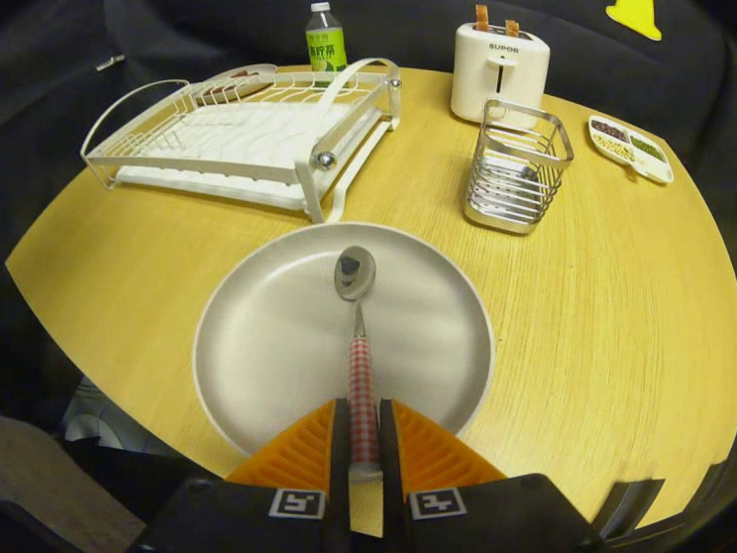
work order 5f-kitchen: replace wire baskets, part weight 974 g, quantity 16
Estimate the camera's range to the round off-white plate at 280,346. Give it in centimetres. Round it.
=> 21 cm
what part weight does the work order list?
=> the work order lists a part weight of 974 g.
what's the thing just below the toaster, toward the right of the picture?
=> it's an open metal wire basket, like a utensil holder.
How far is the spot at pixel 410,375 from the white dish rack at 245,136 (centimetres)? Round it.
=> 41 cm
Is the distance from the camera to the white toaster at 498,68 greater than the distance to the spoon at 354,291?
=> yes
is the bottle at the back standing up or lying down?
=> standing upright
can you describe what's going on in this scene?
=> a gripper with orange fingers is holding a utensil with a red checked handle over a big round plate on a wooden-looking table. around it are a white rack, a metal wire basket, a small appliance, a bottle with a green label and a little divided dish of food. the background is mostly dark fabric.
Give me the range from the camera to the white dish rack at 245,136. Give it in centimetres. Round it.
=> 39 cm
